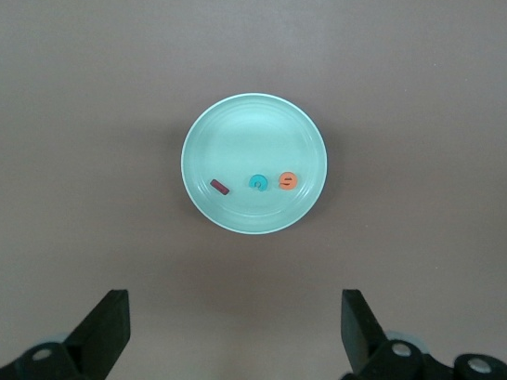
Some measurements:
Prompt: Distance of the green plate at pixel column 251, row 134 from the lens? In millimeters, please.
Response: I'd estimate 498 mm.

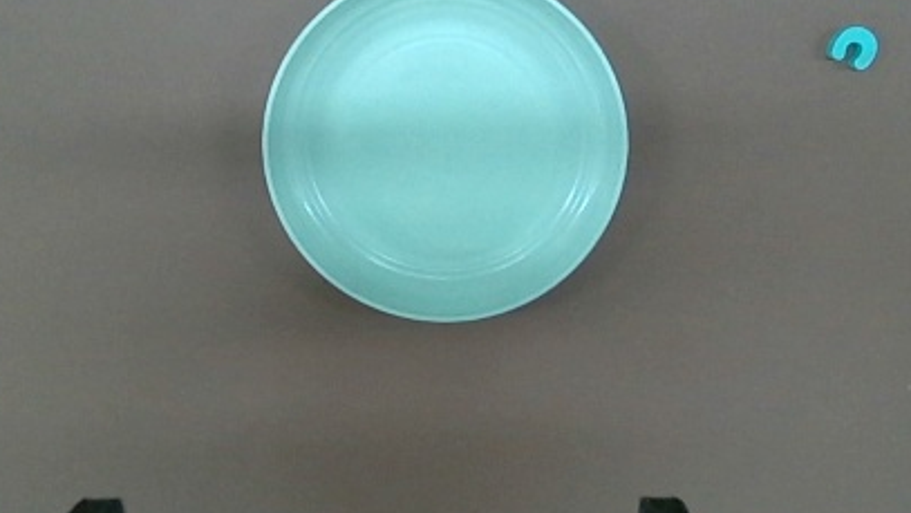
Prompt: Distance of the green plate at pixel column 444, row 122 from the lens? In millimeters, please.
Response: I'd estimate 487 mm.

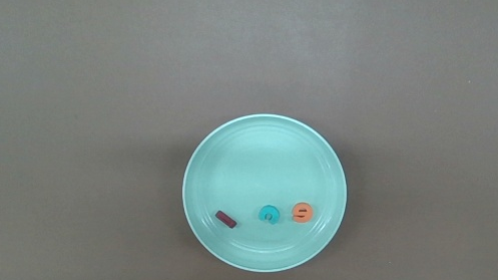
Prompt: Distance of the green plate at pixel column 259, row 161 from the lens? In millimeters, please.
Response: I'd estimate 478 mm.

